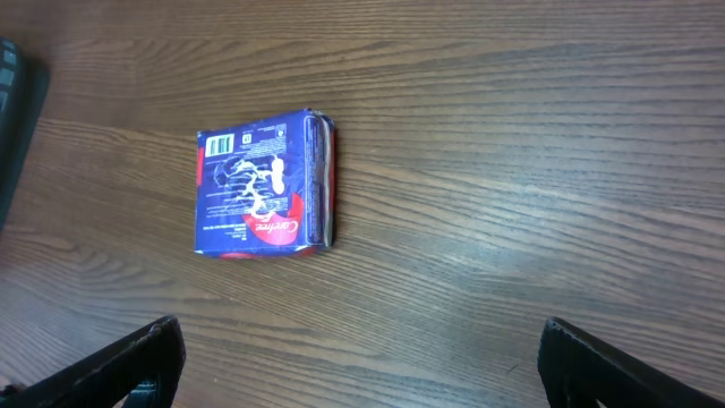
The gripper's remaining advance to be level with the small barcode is 0.26m.
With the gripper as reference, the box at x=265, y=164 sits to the left.
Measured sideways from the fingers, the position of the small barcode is 0.13m left.
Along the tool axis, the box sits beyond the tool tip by 0.23m.
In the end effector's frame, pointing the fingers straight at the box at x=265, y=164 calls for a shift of 0.08m left and 0.03m down.
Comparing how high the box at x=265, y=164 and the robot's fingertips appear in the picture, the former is higher.
